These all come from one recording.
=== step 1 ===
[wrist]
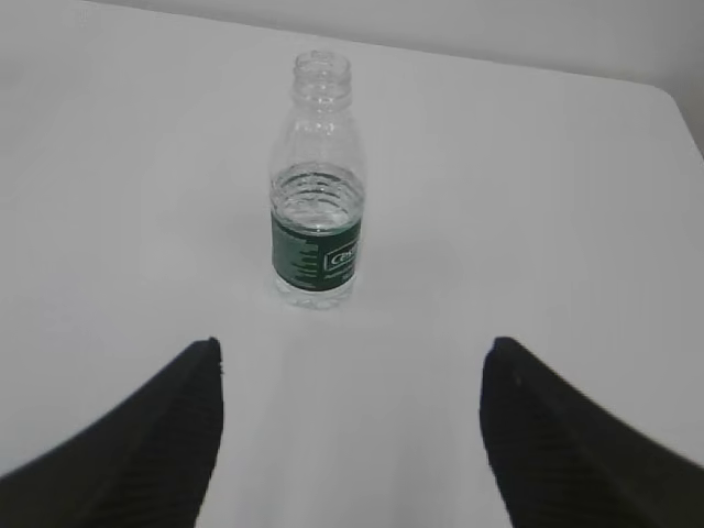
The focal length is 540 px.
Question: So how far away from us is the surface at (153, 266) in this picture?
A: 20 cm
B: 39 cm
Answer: B

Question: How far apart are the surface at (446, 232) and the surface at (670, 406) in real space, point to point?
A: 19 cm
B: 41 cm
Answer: A

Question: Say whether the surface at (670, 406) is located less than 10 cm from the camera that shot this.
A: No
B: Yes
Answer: A

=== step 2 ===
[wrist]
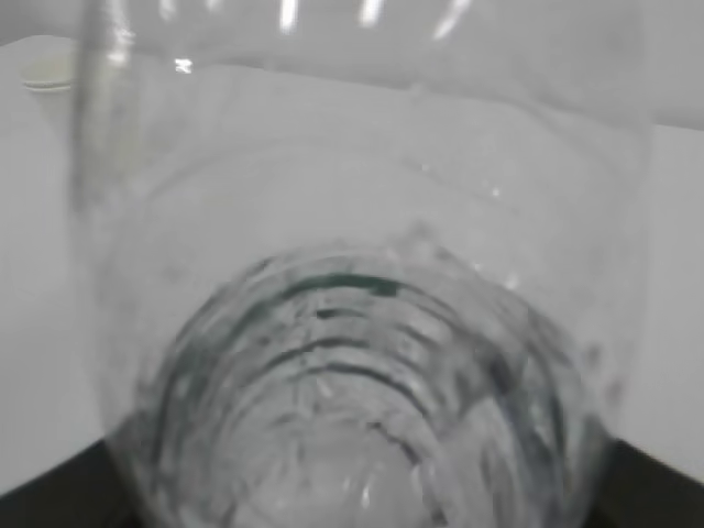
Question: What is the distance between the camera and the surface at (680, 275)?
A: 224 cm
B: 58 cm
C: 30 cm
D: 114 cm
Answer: C

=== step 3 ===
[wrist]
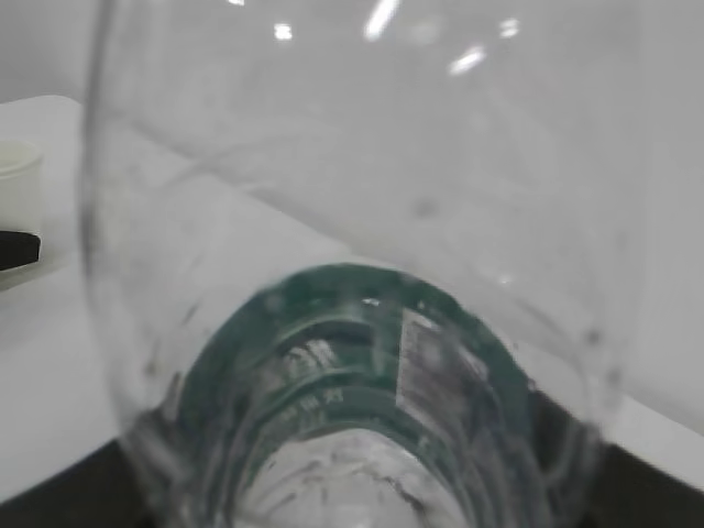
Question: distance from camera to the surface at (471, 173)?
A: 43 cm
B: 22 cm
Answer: A

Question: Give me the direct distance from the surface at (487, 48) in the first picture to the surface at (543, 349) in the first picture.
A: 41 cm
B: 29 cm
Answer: A

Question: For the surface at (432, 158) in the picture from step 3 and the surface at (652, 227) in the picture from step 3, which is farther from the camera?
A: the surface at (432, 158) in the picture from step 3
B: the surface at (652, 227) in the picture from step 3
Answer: A

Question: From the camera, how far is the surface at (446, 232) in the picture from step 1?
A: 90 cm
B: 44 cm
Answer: B

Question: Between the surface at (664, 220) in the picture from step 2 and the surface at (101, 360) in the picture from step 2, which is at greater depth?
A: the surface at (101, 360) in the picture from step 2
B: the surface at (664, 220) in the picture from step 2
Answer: B

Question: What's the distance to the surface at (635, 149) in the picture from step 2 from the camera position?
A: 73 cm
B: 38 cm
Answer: B

